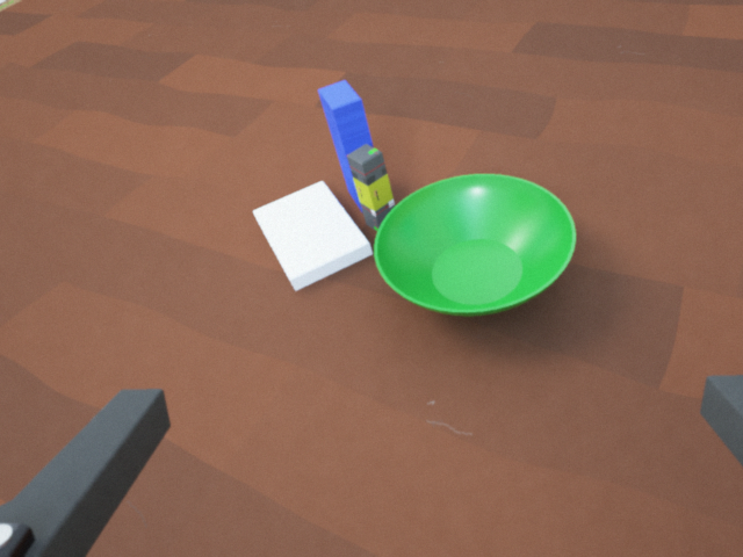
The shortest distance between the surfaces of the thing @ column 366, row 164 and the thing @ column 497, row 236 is 0.017 metres.
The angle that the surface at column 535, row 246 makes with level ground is 39°.
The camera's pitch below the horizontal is 45°.
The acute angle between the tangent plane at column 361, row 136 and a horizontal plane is 90°.
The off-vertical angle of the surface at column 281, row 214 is 90°.
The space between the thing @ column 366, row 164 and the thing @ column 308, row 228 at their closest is 0.008 metres.
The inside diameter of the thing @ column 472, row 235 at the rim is 0.098 metres.
